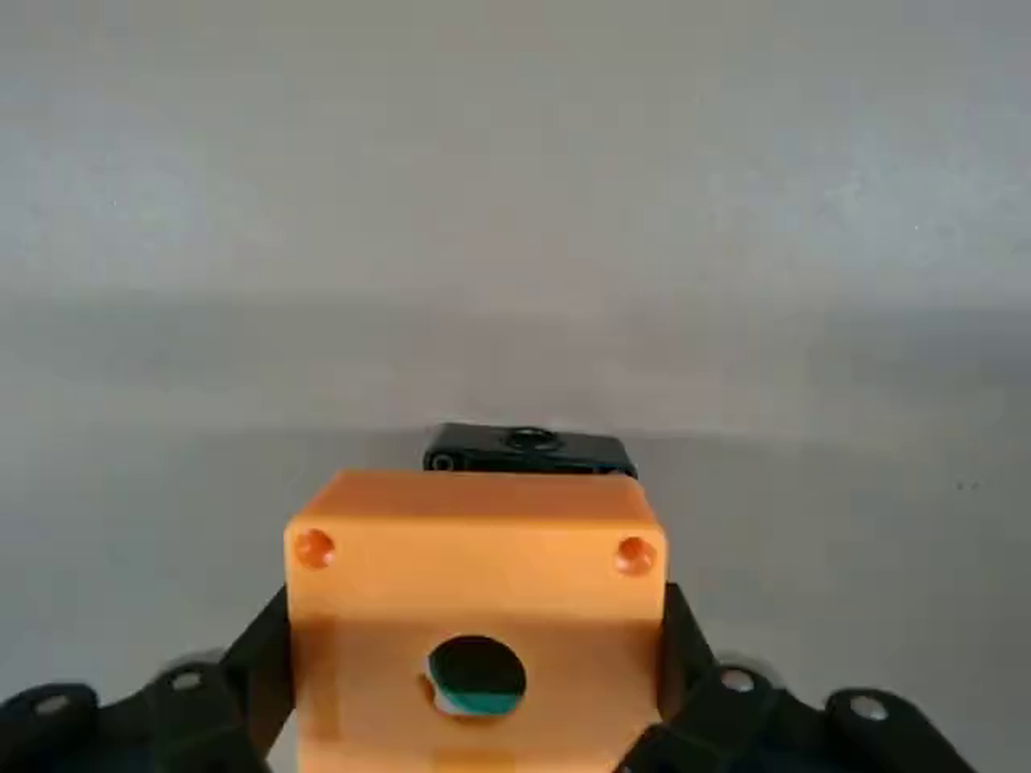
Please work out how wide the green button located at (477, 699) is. About 0.02 m.
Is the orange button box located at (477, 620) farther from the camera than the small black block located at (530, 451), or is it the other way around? The small black block.
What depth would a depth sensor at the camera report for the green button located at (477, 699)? About 0.13 m.
